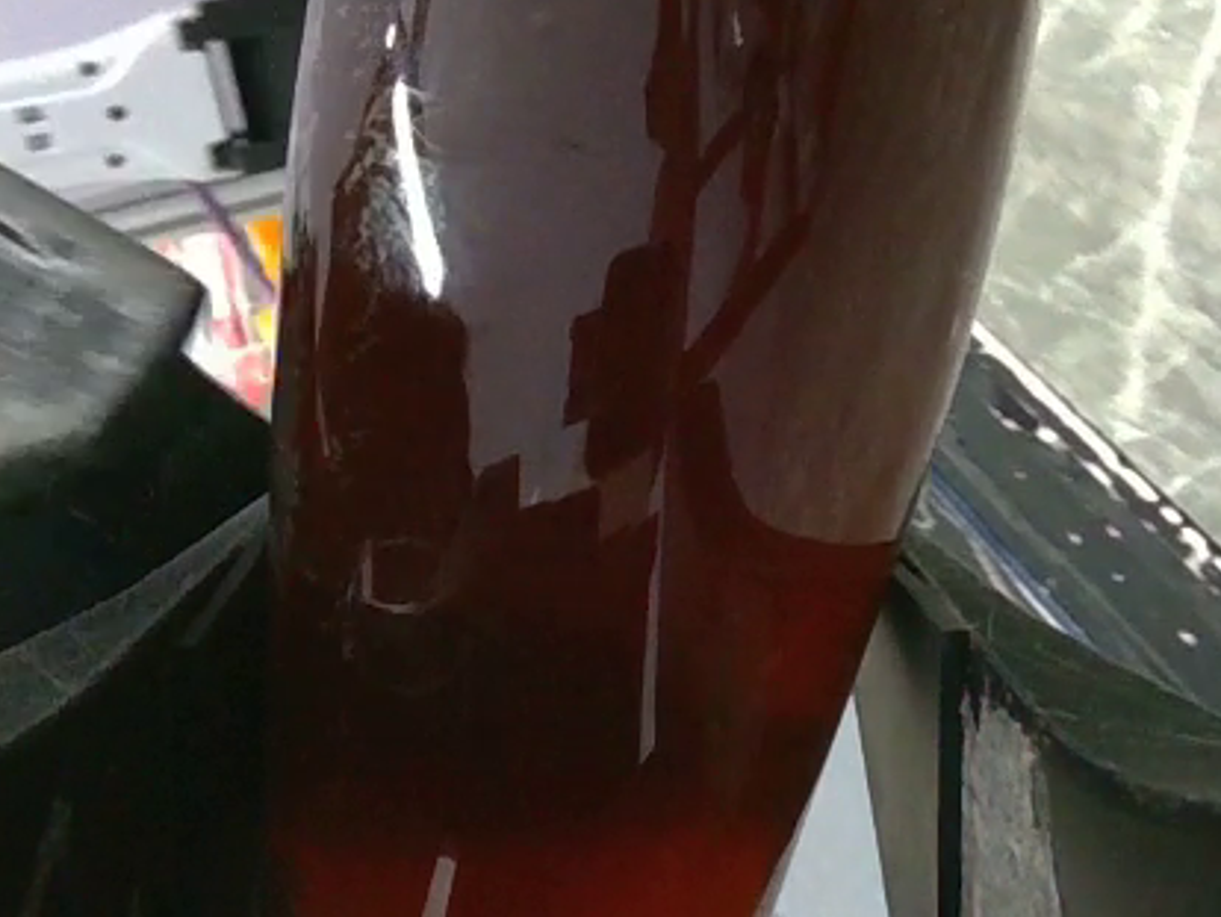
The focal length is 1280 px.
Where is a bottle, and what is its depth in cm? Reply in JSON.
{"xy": [673, 19], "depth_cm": 10.2}
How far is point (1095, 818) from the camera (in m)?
0.072
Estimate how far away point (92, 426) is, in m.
0.085
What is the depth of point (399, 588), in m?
0.109
